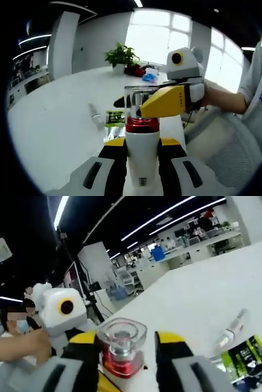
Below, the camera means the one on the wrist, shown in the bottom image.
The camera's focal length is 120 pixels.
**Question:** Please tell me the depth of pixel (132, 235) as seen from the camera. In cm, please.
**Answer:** approx. 487 centimetres

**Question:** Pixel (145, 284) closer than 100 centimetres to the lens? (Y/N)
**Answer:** N

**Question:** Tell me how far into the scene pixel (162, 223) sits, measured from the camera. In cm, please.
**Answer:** approx. 462 centimetres

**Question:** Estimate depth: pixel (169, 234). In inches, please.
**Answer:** approx. 185 inches

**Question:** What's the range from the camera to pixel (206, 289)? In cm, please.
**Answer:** approx. 41 centimetres

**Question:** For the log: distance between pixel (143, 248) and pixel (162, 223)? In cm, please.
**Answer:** approx. 156 centimetres

